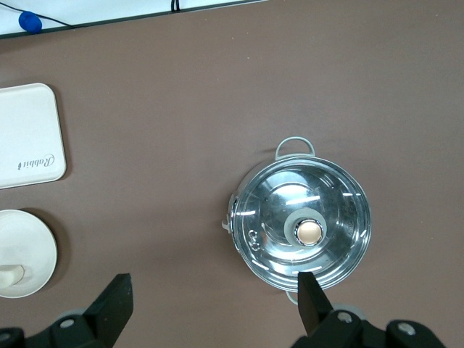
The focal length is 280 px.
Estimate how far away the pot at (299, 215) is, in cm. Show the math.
Real size ≈ 23.8 cm
Edges: (251, 270), (348, 174)
Apparent size = √((348 - 251)² + (270 - 174)²) = 136 px
Depth = focal length · real size / apparent size = 280 · 23.8 / 136 = 49.0 cm
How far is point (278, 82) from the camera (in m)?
0.613
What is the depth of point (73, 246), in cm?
63.8
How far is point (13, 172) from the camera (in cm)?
63.0
